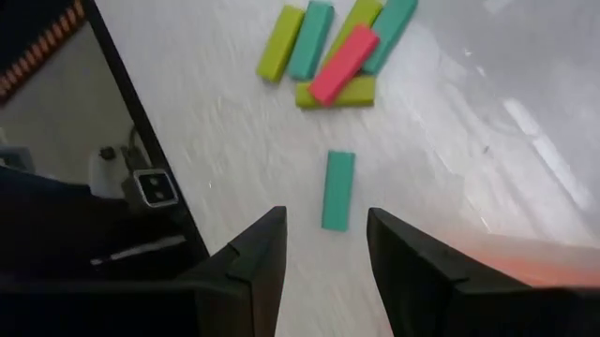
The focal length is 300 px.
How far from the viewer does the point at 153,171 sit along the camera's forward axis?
346mm

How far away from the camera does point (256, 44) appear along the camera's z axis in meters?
0.34

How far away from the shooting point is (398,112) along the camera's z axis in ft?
0.95

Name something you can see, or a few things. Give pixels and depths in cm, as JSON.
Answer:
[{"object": "single teal block", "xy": [338, 190], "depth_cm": 29.5}]

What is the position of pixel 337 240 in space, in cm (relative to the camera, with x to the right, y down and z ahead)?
(3.8, 7.2, 31.1)

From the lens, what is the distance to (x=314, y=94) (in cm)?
28.4

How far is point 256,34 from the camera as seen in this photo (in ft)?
1.11

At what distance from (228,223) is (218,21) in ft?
0.78

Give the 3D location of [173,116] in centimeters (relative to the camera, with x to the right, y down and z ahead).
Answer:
(-15.8, -6.7, 38.0)

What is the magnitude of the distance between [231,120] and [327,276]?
20.4 cm

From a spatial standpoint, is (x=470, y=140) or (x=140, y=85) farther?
(x=140, y=85)

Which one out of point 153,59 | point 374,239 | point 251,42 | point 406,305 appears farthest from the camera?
point 153,59

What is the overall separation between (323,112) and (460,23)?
146mm

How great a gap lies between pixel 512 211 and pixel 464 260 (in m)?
0.24

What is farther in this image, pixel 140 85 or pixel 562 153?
pixel 140 85

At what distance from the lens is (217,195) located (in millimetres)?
360

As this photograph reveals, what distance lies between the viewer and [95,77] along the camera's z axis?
42.5 cm

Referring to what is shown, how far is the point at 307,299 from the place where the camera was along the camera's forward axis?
32.4cm
